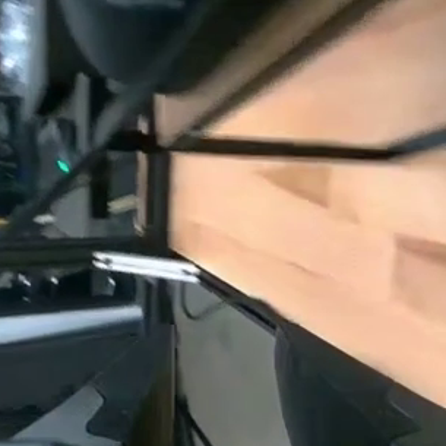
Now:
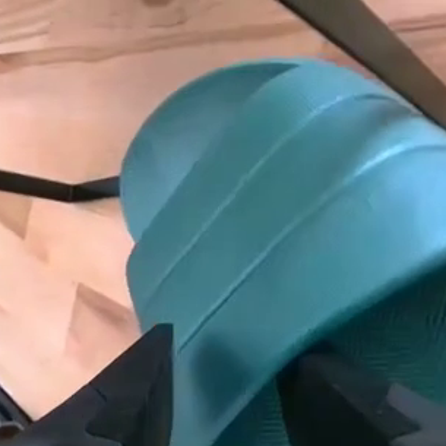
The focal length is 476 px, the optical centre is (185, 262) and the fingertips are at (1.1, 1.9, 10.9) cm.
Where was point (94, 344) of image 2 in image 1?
[426, 287]
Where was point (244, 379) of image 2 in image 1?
out of view
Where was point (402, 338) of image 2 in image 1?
out of view
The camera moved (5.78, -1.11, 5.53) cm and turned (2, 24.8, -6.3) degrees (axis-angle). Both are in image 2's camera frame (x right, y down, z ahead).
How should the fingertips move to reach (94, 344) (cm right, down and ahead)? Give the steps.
In image 1: (426, 287)
Lens distortion: small
With the camera's turn undone = (426, 287) rotated by (-2, -24.8, 6.3) degrees = (198, 313)
Disparity in x = 198 - 94 = 104 px
Pixels from centre = 198 - 185 = 13 px
Depth = (focal length * move right - pixels from centre * move ahead) / disparity = (476 * 5.78 - 13 * 5.53) / 104 = (2751.28 - 71.89) / 104 = 2679.39 / 104 = 25.8 cm
Right of the camera = (x - centre x) * depth / focal length = (94 - 185) * 25.8 / 476 = -4.9 cm
Down from the camera = (y - centre y) * depth / focal length = (344 - 262) * 25.8 / 476 = 4.4 cm
Offset = (right, down, depth) - fingertips = (-4.9, 4.4, 25.8) - (1.1, 1.9, 10.9) = (-6.0, 2.5, 14.9) cm
Between the fingers? no
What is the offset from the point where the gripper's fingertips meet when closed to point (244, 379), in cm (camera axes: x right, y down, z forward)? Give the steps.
In image 1: out of view, so can't triangulate
Estimated depth ≈ 9.5 cm
Right of the camera = (x - centre x) * depth / focal length = (244 - 185) * 9.5 / 476 = 1.2 cm
Down from the camera = (y - centre y) * depth / focal length = (379 - 262) * 9.5 / 476 = 2.3 cm
Offset = (right, down, depth) - fingertips = (1.2, 2.3, 9.5) - (1.1, 1.9, 10.9) = (0.1, 0.4, -1.4) cm
Between the fingers? yes
